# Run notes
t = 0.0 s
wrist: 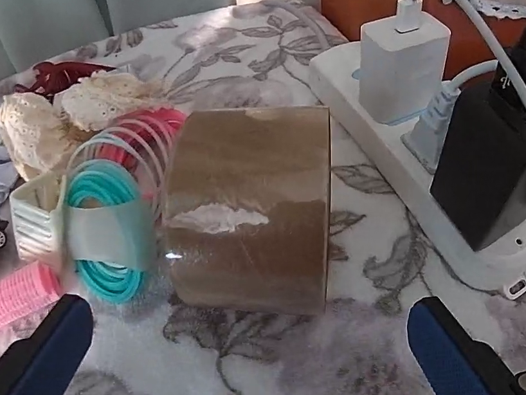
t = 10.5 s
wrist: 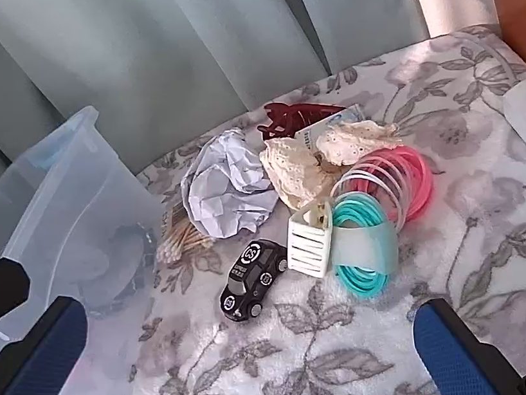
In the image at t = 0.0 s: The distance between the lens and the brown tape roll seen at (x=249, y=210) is 5.1 in.
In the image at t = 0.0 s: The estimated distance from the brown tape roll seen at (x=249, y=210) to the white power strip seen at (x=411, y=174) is 4.1 in.
